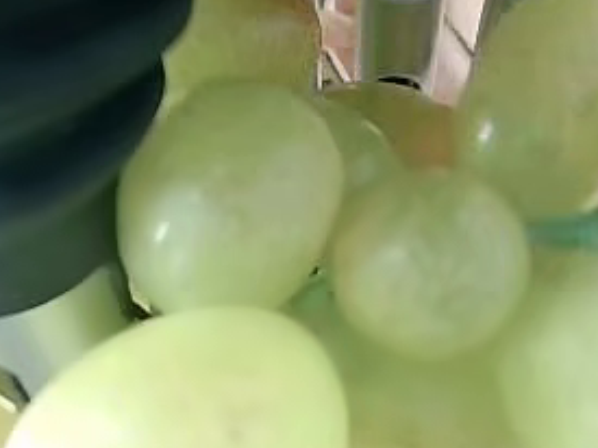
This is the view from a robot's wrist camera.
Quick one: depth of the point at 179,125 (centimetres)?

7.1

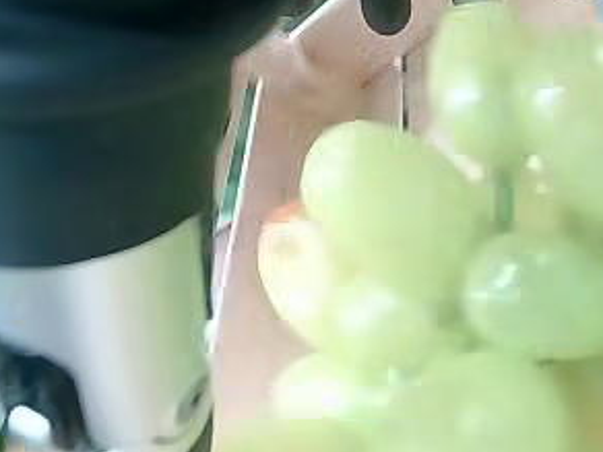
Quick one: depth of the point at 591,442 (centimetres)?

9.9

